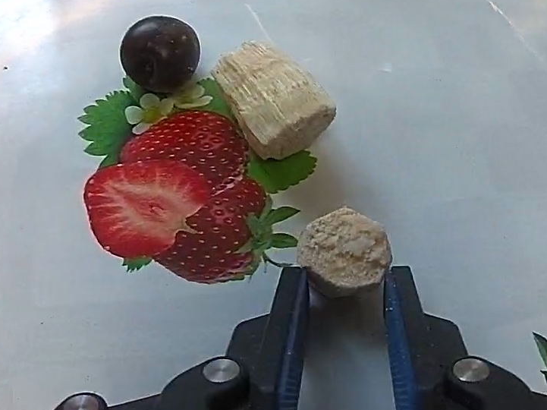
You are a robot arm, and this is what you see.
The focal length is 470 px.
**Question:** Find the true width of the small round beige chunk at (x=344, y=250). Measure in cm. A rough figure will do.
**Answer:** 2cm

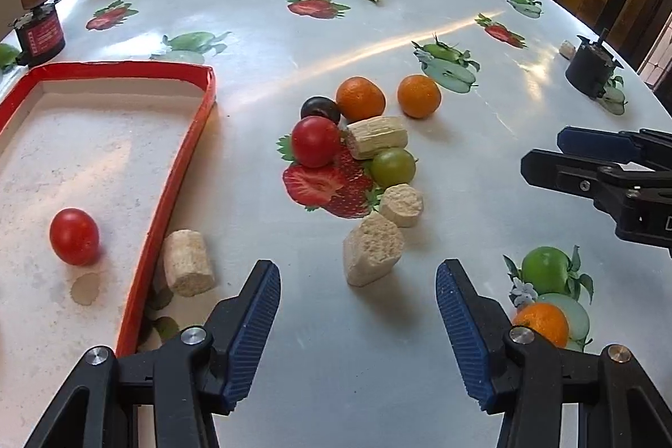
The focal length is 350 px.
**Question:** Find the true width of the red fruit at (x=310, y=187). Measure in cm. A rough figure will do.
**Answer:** 4cm

